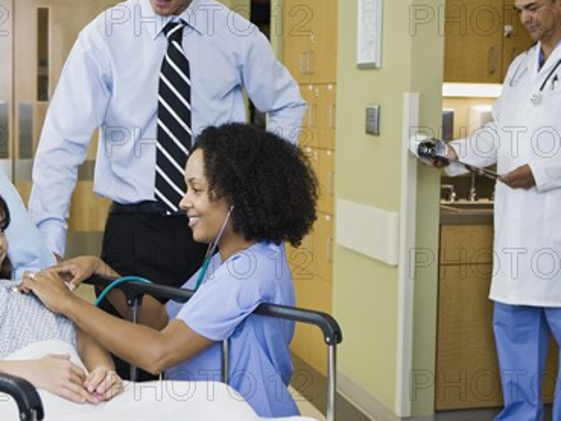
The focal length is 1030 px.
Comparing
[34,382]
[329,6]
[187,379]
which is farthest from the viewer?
[329,6]

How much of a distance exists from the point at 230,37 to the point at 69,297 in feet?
2.87

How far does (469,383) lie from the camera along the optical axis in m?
3.99

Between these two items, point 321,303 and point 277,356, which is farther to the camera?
point 321,303

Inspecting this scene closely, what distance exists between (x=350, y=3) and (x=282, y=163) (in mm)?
2219

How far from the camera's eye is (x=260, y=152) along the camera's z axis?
2.16 m

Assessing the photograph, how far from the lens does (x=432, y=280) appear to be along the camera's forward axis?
12.7 ft

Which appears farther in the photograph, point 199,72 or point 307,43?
point 307,43

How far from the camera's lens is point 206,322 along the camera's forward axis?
6.68 ft

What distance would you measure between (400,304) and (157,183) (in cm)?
157

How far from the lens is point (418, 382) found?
388 centimetres

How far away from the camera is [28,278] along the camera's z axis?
2.09 meters

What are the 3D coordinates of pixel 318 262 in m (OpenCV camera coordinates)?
(0.18, 0.24, 4.85)

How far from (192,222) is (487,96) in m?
2.52

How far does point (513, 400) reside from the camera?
3.72 metres

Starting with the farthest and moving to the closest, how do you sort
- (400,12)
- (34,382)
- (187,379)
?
1. (400,12)
2. (187,379)
3. (34,382)

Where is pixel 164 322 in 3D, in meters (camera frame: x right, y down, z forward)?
(-0.28, 0.27, 2.47)

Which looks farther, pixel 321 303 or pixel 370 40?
pixel 321 303

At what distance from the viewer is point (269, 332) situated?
214cm

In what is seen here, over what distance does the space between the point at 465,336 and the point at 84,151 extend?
1.99 meters

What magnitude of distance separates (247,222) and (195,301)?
200mm

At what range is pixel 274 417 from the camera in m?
2.12

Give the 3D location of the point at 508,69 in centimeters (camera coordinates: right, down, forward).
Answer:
(88, -55, 400)
